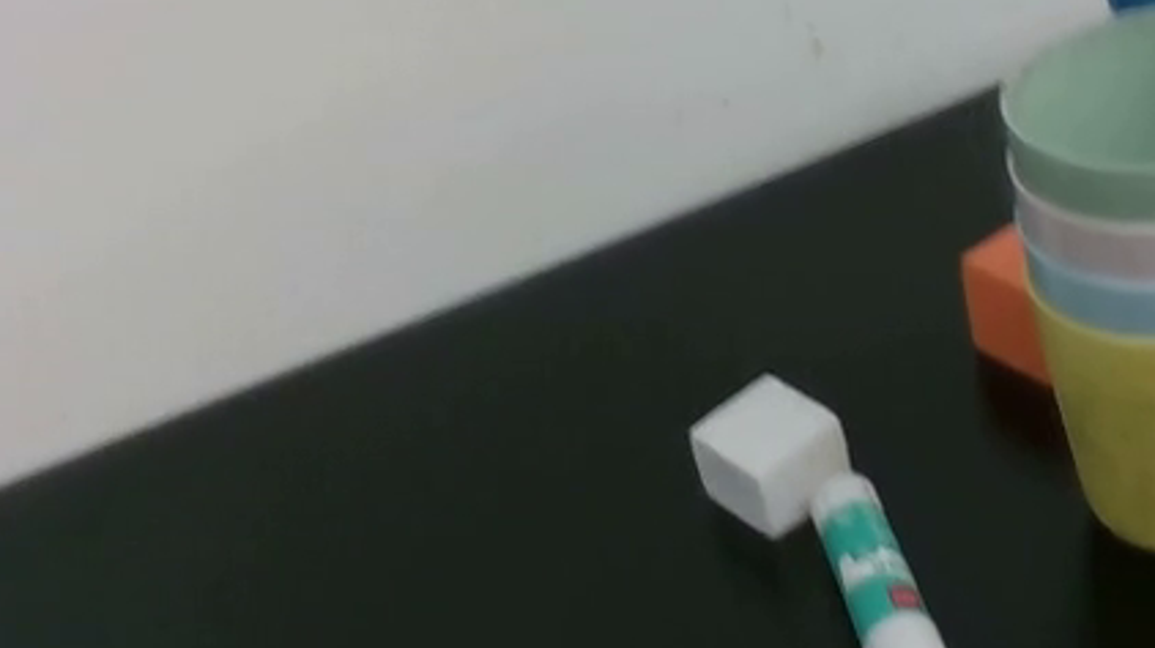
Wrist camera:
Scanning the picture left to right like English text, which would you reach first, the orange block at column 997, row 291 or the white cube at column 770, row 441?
The white cube.
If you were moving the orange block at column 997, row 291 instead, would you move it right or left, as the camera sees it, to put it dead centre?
Left.
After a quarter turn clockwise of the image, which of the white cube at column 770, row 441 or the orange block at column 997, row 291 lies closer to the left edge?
The white cube.
